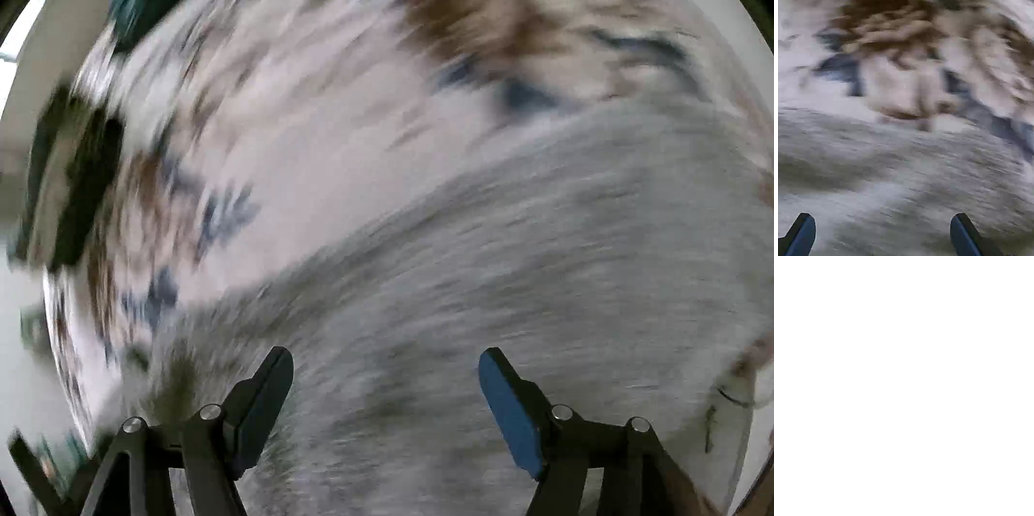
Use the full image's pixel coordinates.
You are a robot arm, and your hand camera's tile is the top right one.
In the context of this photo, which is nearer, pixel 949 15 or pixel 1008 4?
pixel 949 15

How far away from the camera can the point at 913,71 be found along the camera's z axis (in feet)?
0.76

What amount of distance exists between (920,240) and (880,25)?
230mm

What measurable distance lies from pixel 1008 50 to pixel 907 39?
5.82 inches

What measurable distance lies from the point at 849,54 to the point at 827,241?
7.14 inches

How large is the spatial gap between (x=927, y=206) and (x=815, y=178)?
85mm

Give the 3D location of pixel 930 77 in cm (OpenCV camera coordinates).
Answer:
(2.7, -5.4, 23.4)

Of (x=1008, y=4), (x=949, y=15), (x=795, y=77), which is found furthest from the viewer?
(x=1008, y=4)

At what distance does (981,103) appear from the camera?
0.780 ft

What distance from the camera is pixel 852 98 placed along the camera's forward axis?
20.7 centimetres

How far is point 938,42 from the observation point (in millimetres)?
256

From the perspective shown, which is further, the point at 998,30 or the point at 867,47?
the point at 998,30

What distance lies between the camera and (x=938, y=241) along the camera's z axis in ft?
0.49

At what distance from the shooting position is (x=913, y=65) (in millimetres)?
235

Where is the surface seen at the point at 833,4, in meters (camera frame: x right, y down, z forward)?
(-0.088, -0.164, 0.249)

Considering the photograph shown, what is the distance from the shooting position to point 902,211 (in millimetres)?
153

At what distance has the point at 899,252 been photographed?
0.14m
